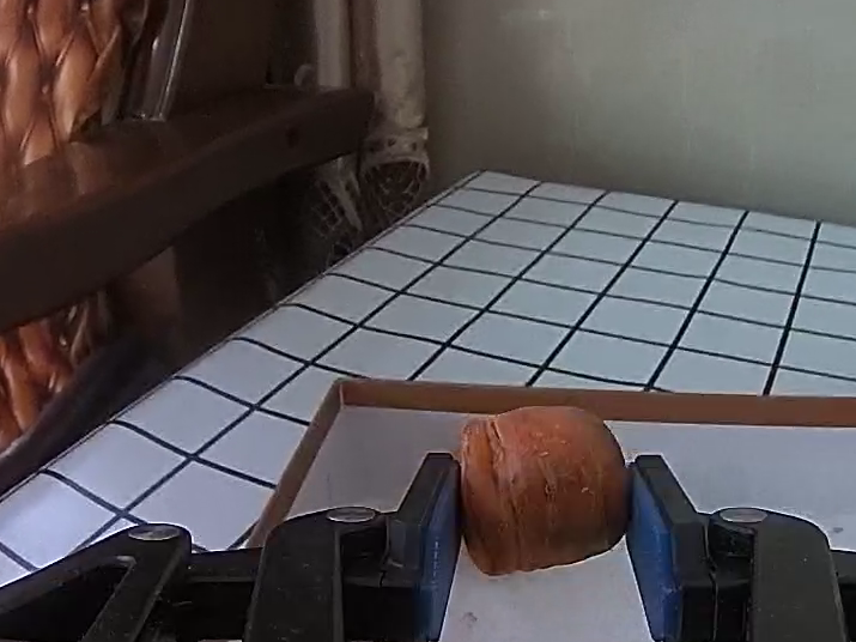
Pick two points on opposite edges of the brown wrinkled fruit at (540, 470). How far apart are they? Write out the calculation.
Real size ≈ 2.6 cm
Edges: (531, 407), (554, 565)
Size in the image = √((554 − 531)² + (565 − 407)²) = 160 px
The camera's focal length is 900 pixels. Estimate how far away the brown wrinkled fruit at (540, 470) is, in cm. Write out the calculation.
Distance from the camera = focal length × real size ÷ size in the image = 900 × 2.6 ÷ 160 = 14.6 cm
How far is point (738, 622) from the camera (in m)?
0.098
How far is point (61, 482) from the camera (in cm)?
29.0
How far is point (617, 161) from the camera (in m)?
0.632
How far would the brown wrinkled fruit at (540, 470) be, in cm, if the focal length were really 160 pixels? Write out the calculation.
Distance from the camera = focal length × real size ÷ size in the image = 160 × 2.6 ÷ 160 = 2.6 cm
